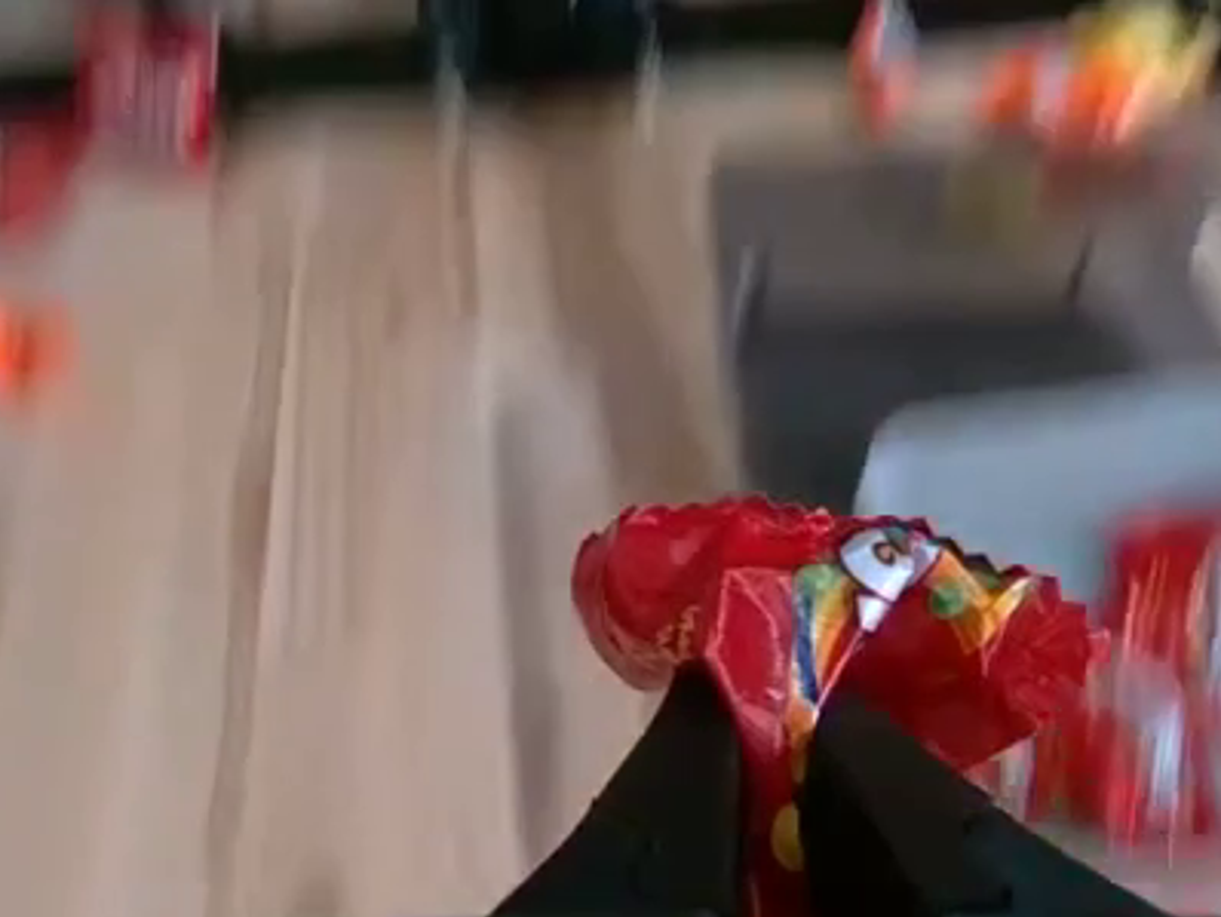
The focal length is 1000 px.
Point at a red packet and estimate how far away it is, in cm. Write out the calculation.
Location: (148, 81)
Edges: (82, 79), (216, 91)
Span in pixels = √((216 − 82)² + (91 − 79)²) = 135 px
True span ≈ 7.0 cm
Depth = focal length × true span ÷ span in pixels = 1000 × 7.0 ÷ 135 = 51.9 cm
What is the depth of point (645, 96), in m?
0.555
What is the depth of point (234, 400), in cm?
42.6
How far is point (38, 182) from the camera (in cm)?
50.2
